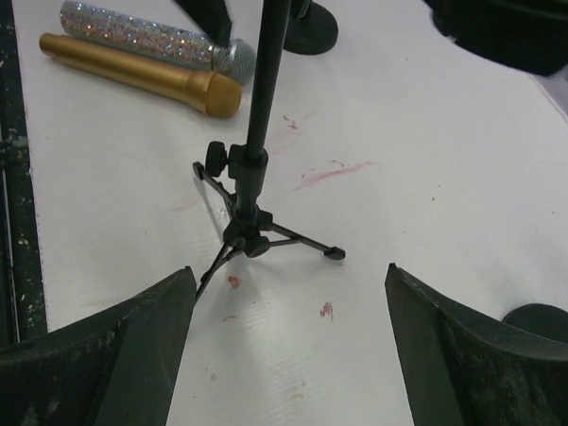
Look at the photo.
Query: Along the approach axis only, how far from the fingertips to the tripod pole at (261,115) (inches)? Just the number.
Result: 3.8
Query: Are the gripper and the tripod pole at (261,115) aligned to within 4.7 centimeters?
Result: Yes.
